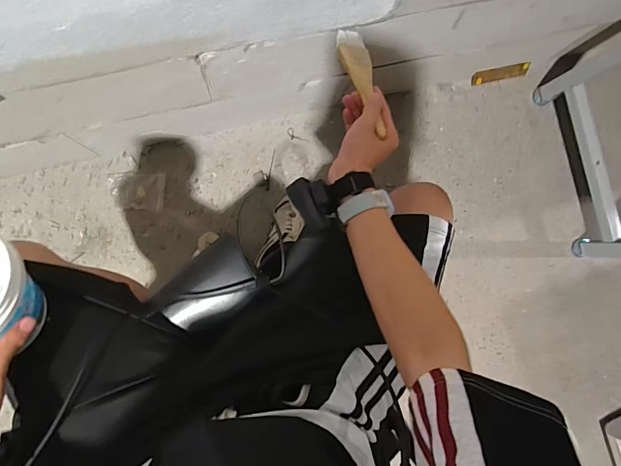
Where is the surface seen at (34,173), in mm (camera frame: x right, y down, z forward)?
(-623, -133, 883)

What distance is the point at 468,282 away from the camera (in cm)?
106.1

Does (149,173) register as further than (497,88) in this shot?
No

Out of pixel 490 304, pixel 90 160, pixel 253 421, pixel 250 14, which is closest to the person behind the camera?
pixel 253 421

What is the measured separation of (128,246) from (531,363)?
1044 mm

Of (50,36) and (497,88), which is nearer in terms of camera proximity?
(50,36)

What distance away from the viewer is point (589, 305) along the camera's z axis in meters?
1.16

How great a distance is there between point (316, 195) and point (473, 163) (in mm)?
794

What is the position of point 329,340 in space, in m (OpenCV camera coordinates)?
(0.021, 0.126, 0.470)

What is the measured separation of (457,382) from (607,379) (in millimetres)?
1139

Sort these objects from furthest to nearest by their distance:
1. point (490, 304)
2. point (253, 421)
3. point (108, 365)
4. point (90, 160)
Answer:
point (490, 304) > point (90, 160) > point (108, 365) > point (253, 421)

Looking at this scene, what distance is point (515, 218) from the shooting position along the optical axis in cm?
113.8

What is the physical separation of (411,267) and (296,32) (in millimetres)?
415

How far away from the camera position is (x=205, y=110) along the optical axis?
0.93 meters

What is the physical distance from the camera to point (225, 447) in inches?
14.67

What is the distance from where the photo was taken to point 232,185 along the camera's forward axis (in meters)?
0.96

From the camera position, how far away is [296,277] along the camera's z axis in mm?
513

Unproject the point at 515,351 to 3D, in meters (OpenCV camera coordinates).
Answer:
(0.528, 0.306, 1.050)

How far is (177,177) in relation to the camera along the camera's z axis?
0.94 metres

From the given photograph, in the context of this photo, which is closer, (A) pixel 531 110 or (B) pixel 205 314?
(B) pixel 205 314

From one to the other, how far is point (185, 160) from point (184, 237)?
0.18 m

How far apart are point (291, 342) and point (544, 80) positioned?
109.8 cm

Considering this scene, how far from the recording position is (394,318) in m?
0.41
